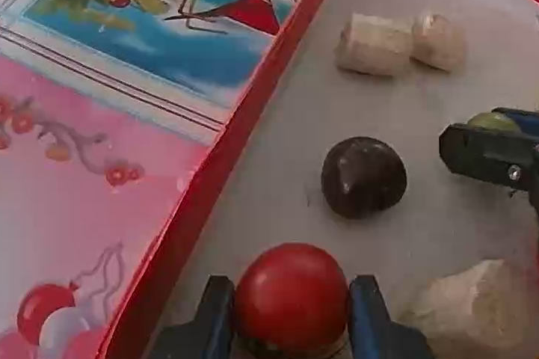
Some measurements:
Going to the red tomato seen at (291, 299) after the pale chunk, would the gripper head left or right? Answer: left
Which vertical edge of the picture, left or right, is nearest to the pale chunk? Answer: right
Reading the image line by line, starting at the top like a page of text, which of the pale chunk or the dark plum comes earlier? Answer: the dark plum
